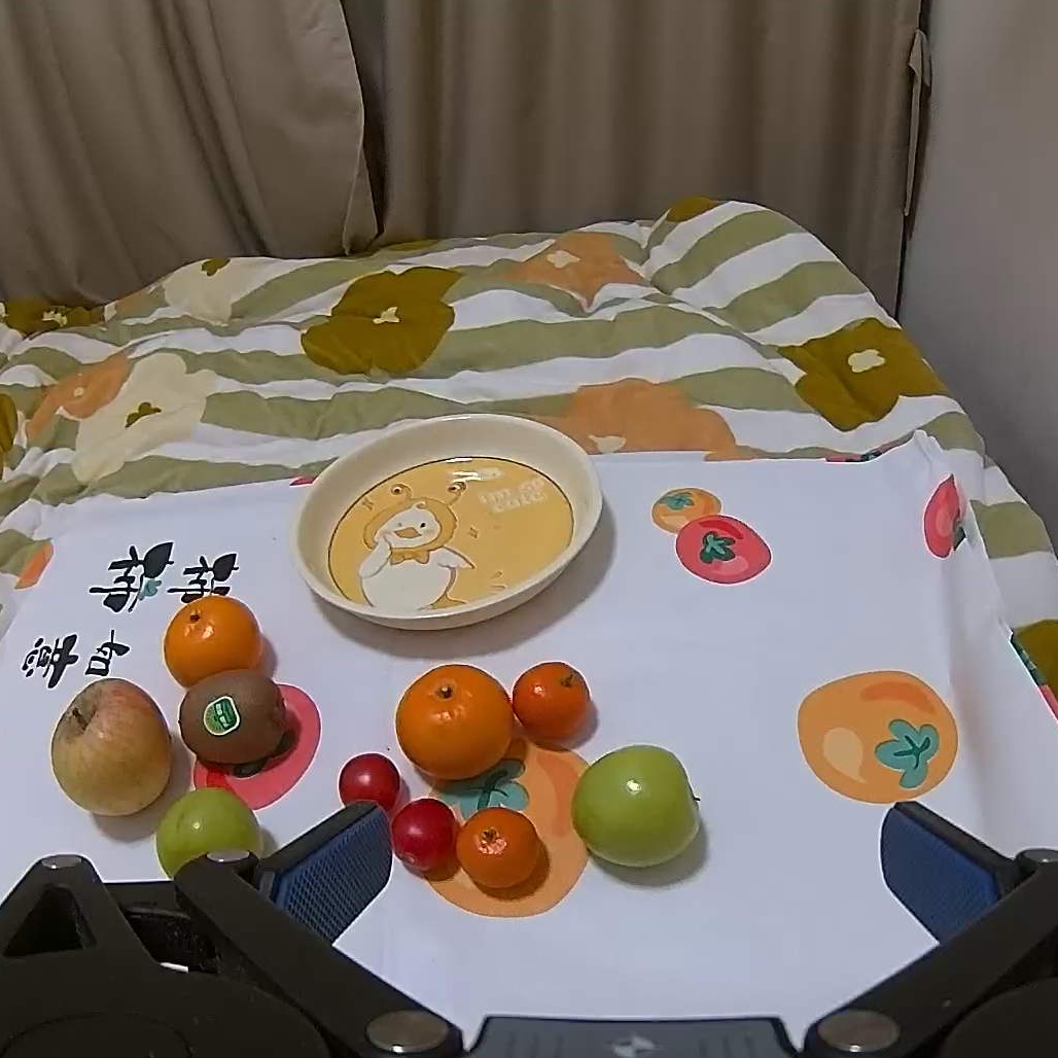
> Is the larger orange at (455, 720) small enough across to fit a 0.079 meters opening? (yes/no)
yes
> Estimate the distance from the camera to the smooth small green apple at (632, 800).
It's roughly 0.319 meters from the lens.
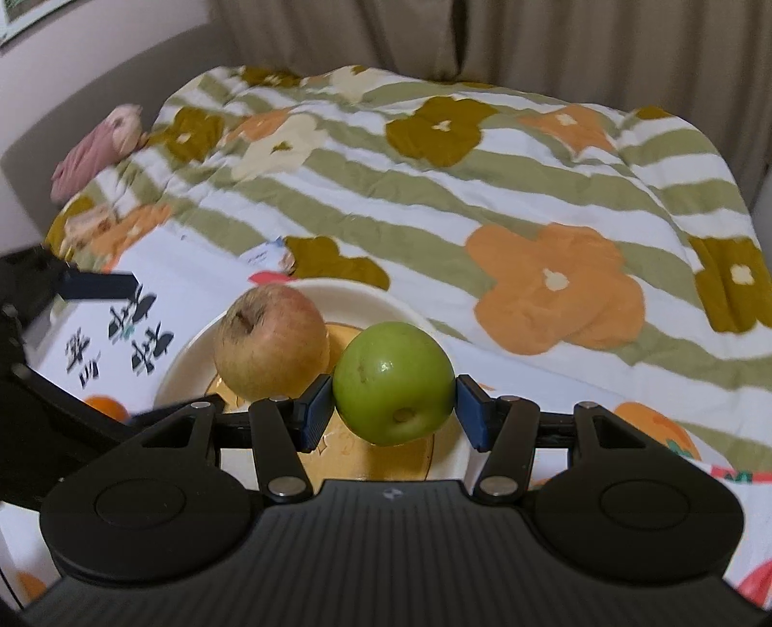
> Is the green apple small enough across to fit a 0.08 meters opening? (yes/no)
yes
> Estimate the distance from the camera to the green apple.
It's roughly 0.121 meters from the lens.
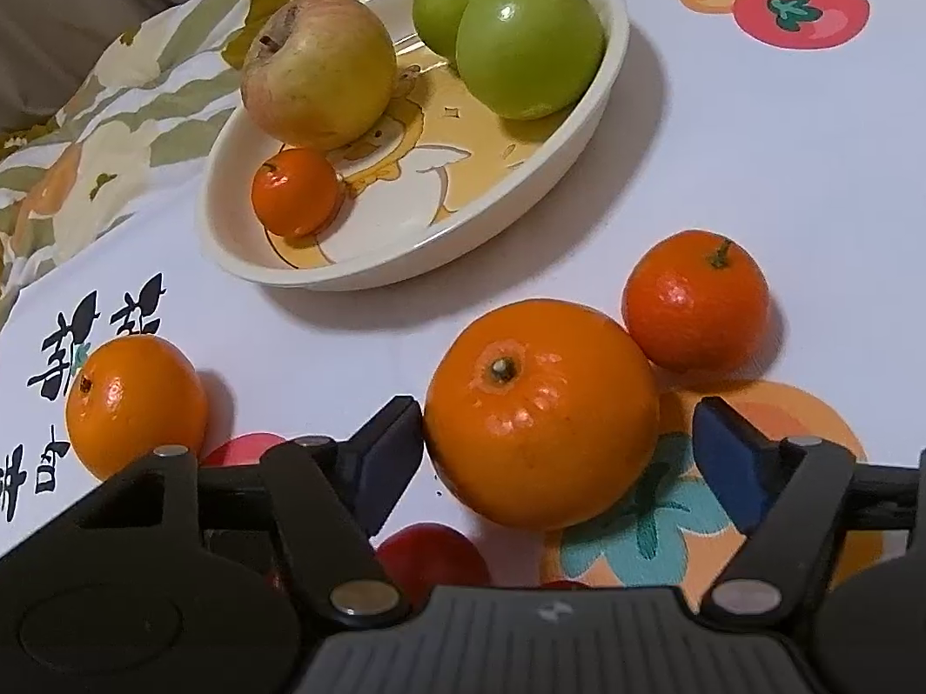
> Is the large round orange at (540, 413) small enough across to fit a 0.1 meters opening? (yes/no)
yes
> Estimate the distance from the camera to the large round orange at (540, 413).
It's roughly 0.123 meters from the lens.
